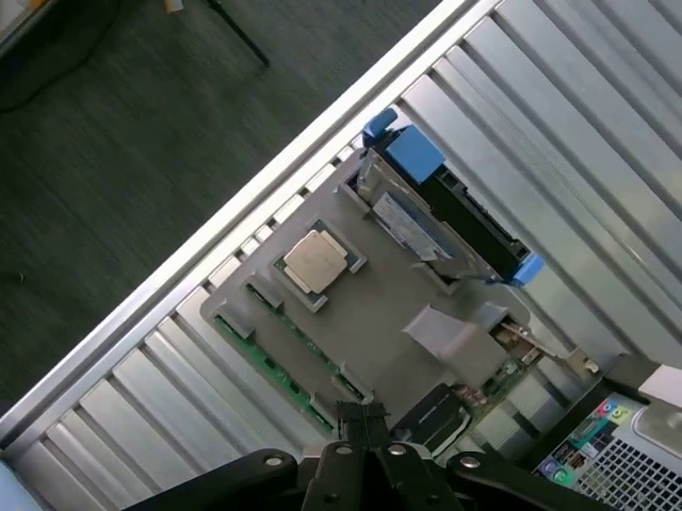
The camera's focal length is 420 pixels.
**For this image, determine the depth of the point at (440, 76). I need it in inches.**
approximately 15.1 inches

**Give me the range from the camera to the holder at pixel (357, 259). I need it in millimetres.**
approximately 359 millimetres

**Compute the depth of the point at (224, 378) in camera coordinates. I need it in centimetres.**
approximately 37.2 centimetres

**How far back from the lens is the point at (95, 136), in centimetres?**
approximately 122.3 centimetres

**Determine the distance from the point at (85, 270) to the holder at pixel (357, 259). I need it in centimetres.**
approximately 112.8 centimetres

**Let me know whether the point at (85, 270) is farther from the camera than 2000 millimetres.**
nope

